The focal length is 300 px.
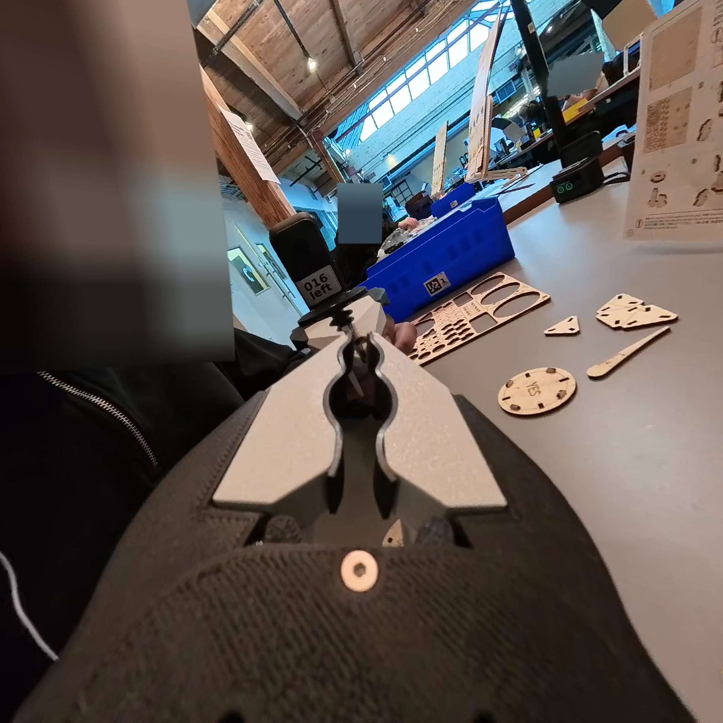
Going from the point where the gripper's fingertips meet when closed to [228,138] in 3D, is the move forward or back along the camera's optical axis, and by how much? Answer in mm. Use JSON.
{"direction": "forward", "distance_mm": 1599}

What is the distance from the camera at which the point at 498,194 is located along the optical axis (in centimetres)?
114.9

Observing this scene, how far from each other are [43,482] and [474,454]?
0.939ft

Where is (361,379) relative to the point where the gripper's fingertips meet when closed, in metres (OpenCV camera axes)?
(0.000, 0.031, 0.122)

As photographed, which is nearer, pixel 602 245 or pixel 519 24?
pixel 602 245

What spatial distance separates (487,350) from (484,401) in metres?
0.085

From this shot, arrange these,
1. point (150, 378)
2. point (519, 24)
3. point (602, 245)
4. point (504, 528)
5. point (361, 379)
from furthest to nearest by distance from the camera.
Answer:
point (519, 24) → point (602, 245) → point (150, 378) → point (361, 379) → point (504, 528)

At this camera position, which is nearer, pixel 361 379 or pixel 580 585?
pixel 580 585

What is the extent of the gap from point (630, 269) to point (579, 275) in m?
0.049

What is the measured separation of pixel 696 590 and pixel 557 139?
5.822 feet

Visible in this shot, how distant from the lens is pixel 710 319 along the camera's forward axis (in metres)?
0.194

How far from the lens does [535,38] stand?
121.0 centimetres

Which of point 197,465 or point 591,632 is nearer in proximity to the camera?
point 591,632

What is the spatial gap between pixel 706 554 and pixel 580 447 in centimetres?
6.6

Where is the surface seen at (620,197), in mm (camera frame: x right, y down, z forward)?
(398, -252, 467)

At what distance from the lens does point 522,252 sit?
51.5cm

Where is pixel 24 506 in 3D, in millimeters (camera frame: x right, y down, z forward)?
(-218, 94, 196)

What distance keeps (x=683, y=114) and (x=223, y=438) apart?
1.308 feet

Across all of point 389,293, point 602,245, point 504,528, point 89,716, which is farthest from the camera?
point 389,293

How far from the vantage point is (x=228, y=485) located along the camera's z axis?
67 mm

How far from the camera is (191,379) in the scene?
0.334m

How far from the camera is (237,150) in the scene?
5.811 ft

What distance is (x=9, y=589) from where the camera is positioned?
0.177 metres

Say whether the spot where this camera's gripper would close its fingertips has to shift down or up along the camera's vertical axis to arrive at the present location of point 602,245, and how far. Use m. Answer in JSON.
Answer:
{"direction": "up", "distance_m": 0.126}

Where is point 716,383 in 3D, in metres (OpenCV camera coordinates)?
(0.187, 0.012, 0.160)

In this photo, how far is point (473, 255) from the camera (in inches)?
20.37

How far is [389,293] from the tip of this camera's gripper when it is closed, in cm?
42.9
